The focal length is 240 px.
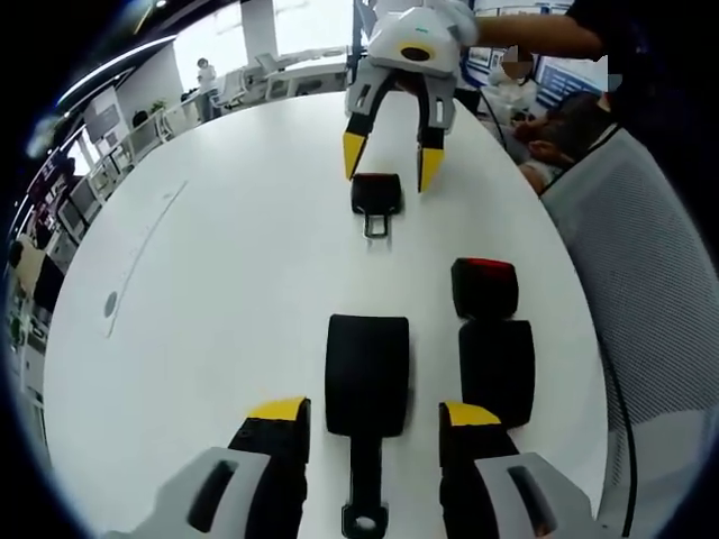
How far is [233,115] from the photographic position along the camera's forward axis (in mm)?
463

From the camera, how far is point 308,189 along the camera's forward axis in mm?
252

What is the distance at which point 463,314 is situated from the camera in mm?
166

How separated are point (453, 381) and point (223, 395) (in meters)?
0.175

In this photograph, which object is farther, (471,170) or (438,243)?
(471,170)

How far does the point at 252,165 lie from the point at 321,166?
4.60 inches

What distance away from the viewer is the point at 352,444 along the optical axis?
12.6 cm

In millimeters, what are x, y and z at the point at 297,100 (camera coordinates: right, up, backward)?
(-188, 482, -457)

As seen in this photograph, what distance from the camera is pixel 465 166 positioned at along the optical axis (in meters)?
0.279

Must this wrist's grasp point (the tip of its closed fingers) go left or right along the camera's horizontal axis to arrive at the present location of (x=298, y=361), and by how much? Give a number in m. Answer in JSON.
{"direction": "left", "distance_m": 0.055}

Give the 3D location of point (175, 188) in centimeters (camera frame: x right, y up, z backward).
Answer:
(-34.1, 17.3, -28.7)

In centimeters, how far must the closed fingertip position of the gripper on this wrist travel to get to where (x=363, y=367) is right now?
2.1

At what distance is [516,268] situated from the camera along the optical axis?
0.653 ft

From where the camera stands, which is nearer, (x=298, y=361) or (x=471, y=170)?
(x=298, y=361)

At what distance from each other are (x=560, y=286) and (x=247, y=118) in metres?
0.688

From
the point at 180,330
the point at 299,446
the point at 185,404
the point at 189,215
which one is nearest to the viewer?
the point at 299,446

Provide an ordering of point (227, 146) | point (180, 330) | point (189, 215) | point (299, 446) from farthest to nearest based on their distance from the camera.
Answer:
point (227, 146) > point (189, 215) > point (180, 330) > point (299, 446)

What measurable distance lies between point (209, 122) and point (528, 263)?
2.747 feet

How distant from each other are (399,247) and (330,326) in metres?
0.101

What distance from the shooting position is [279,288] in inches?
7.50

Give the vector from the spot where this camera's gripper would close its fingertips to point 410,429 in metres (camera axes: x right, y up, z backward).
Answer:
(0.024, -0.038, -0.023)

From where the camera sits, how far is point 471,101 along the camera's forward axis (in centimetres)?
117.3

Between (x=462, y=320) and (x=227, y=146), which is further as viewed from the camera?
(x=227, y=146)

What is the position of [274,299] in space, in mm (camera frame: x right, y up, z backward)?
(-78, -11, -185)

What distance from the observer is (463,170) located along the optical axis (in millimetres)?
275

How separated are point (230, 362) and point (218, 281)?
0.267 ft

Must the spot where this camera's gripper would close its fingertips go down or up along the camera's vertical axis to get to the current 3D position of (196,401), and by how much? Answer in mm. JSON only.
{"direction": "down", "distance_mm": 36}
